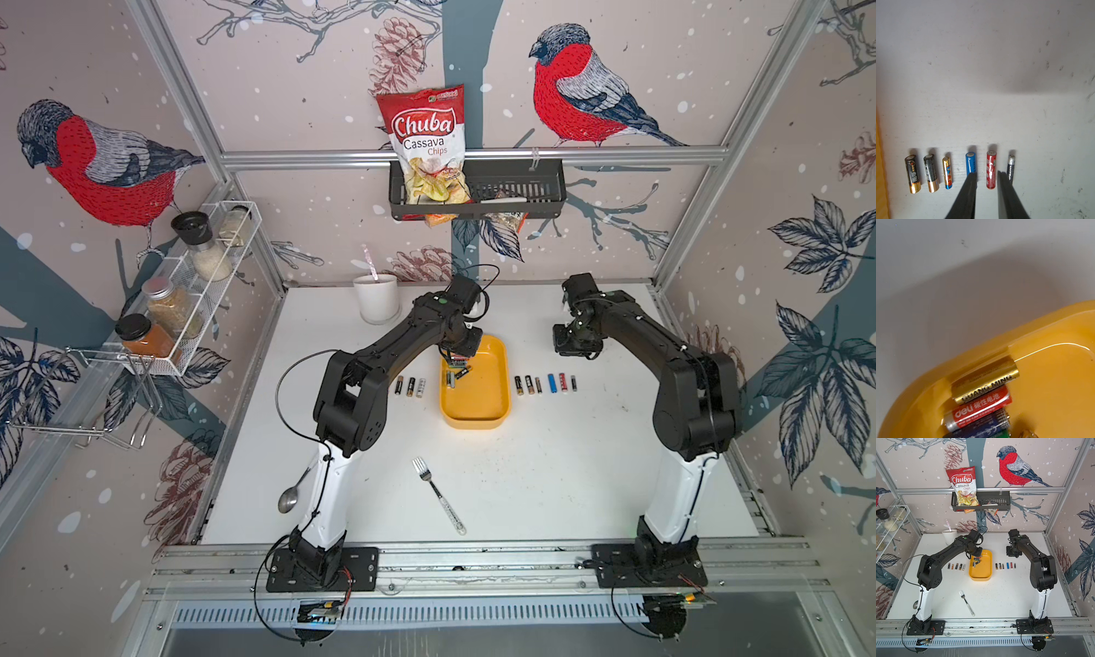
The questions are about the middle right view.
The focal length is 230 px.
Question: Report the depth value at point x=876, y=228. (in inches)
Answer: approx. 7.5 inches

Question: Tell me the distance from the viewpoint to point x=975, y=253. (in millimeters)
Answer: approx. 184 millimeters

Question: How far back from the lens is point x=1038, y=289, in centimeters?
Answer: approx. 17.9 centimeters

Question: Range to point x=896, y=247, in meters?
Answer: approx. 0.188 meters

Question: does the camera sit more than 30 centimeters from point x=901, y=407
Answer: no

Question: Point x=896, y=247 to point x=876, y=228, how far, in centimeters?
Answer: approx. 1.9 centimeters

